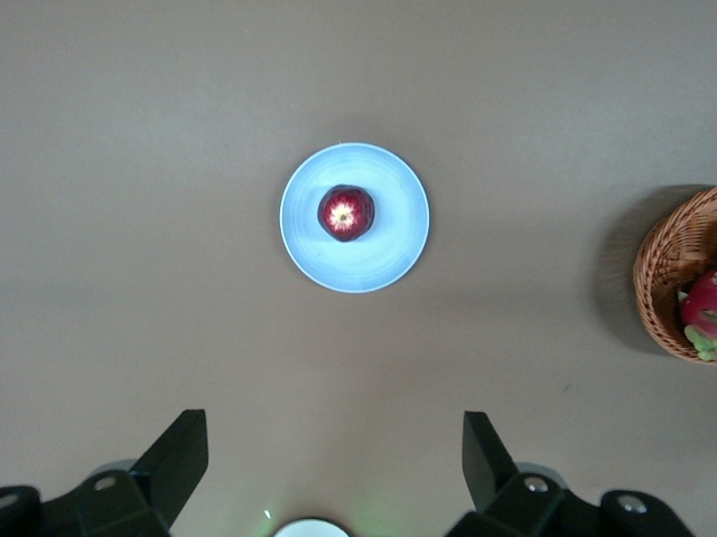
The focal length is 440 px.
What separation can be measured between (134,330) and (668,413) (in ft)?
2.72

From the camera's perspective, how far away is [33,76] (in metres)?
0.56

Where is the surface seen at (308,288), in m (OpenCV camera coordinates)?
(-0.077, 0.021, 0.628)

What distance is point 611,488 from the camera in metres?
0.70

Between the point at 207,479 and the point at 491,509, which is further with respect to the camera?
the point at 207,479

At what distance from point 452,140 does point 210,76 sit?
0.33 meters

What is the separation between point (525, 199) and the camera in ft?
1.96

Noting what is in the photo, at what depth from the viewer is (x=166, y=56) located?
0.56 m

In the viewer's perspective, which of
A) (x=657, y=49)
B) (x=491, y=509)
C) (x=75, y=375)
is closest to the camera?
(x=491, y=509)

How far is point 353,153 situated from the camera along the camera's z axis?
57.5 cm

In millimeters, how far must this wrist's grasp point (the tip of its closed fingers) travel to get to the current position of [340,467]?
588

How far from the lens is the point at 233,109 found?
572 mm

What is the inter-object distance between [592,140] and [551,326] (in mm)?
266

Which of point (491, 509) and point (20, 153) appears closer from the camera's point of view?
point (491, 509)

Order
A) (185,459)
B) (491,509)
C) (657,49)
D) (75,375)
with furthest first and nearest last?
(75,375)
(657,49)
(185,459)
(491,509)

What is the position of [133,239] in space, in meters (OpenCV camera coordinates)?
(-0.324, -0.047, 0.613)

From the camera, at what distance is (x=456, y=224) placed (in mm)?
606

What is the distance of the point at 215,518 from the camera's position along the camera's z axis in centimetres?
71.9

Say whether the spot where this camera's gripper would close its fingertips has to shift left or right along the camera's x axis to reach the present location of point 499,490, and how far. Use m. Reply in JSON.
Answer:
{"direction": "right", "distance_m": 0.046}

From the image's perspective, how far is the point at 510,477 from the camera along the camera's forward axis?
114 millimetres

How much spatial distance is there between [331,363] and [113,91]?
477 mm

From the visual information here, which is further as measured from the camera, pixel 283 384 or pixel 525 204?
pixel 283 384

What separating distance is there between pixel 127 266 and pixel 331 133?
0.35 m

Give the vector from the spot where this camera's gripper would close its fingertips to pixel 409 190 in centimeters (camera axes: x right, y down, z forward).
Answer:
(7.4, -17.3, 41.8)

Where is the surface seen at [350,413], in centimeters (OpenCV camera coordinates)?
(-1.9, 21.8, 67.3)

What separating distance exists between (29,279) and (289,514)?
1.778ft

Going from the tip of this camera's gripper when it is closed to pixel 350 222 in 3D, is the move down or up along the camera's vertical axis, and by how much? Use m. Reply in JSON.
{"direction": "up", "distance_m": 0.123}
